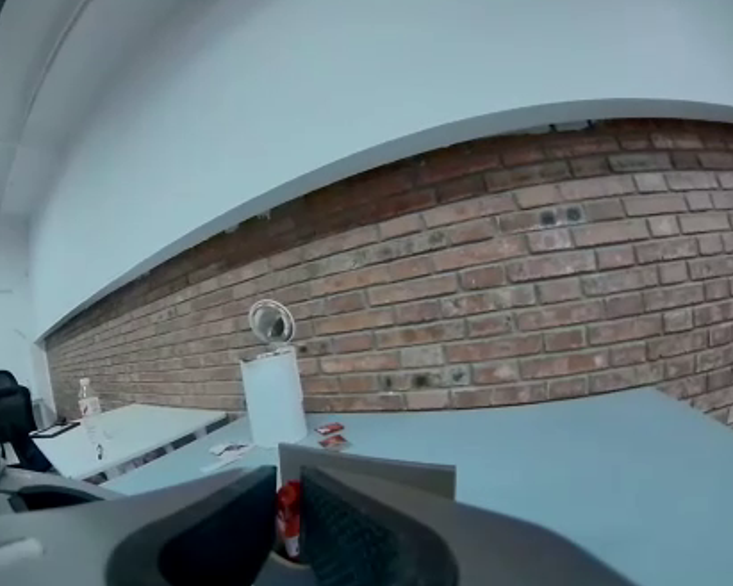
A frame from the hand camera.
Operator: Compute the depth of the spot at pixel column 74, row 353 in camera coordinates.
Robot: around 129.0 cm
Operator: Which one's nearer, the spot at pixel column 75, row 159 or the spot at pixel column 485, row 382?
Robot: the spot at pixel column 485, row 382
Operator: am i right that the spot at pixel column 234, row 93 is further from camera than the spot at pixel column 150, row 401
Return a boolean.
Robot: false
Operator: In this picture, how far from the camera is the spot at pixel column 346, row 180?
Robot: around 76.6 cm
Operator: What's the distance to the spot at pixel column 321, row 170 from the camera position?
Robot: around 65.6 cm
